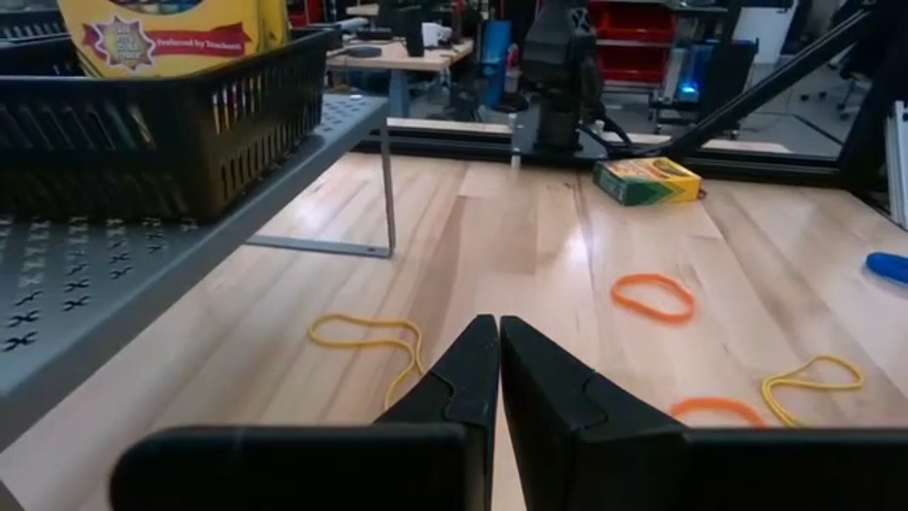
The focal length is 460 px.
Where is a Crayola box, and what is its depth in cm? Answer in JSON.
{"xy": [644, 179], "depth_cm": 50.9}
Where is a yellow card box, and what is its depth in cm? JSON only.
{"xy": [139, 37], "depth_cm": 18.8}
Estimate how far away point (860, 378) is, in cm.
29.5
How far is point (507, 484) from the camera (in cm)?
23.0
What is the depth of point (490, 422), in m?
0.067
